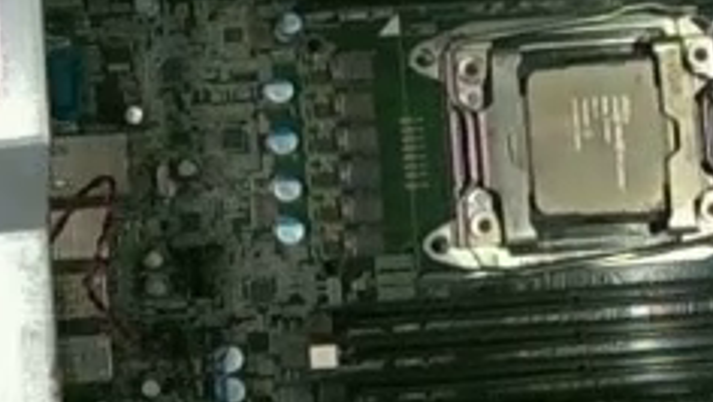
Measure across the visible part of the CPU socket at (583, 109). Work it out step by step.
True size ≈ 7.3 cm
Edges: (577, 16), (593, 260)
Size in pixels = √((593 − 577)² + (260 − 16)²) = 245 px
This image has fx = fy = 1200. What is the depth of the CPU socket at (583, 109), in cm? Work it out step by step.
Distance from the camera = focal length × true size ÷ size in pixels = 1200 × 7.3 ÷ 245 = 35.8 cm
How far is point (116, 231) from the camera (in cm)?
35.4
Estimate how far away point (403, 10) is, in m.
0.36
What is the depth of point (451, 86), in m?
0.36
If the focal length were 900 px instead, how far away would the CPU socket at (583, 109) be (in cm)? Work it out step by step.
Distance from the camera = focal length × true size ÷ size in pixels = 900 × 7.3 ÷ 245 = 26.8 cm
